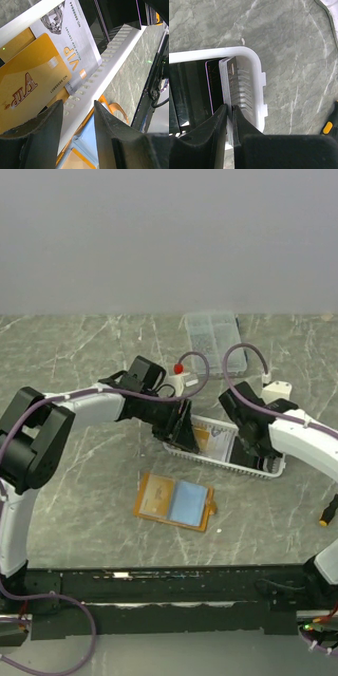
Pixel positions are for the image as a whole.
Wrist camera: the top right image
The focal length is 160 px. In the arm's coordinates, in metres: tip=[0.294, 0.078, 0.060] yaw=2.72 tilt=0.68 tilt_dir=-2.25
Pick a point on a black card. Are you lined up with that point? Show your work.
Black card: at (214, 85)
Where the gripper would land if lowered vertically: (224, 98)
Offset right in the picture ~ -0.011 m
Offset up in the picture ~ 0.016 m
Picture right, in the arm's axes = (cos(yaw), sin(yaw)) = (cos(2.72), sin(2.72)) = (-0.912, 0.409)
Picture up, in the arm's axes = (-sin(yaw), cos(yaw)) = (-0.409, -0.912)
Move = offset right * picture right + offset up * picture up = -0.011 * (-0.912, 0.409) + 0.016 * (-0.409, -0.912) = (0.003, -0.019) m
Target = tip + move = (0.294, 0.078) + (0.003, -0.019) = (0.297, 0.059) m
Length of the move = sqrt(0.003**2 + (-0.019)**2) = 0.019 m
Lined up (within 0.02 m)? 0.019 < 0.02, so yes
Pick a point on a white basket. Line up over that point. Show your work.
White basket: at (253, 59)
Where the gripper would land if lowered vertically: (224, 98)
Offset right in the picture ~ 0.028 m
Offset up in the picture ~ 0.044 m
Picture right, in the arm's axes = (cos(yaw), sin(yaw)) = (cos(2.72), sin(2.72)) = (-0.912, 0.409)
Picture up, in the arm's axes = (-sin(yaw), cos(yaw)) = (-0.409, -0.912)
Move = offset right * picture right + offset up * picture up = 0.028 * (-0.912, 0.409) + 0.044 * (-0.409, -0.912) = (-0.044, -0.029) m
Target = tip + move = (0.294, 0.078) + (-0.044, -0.029) = (0.250, 0.049) m
Length of the move = sqrt((-0.044)**2 + (-0.029)**2) = 0.053 m
Lined up to begin with (within 0.02 m)? 0.053 >= 0.02, so no
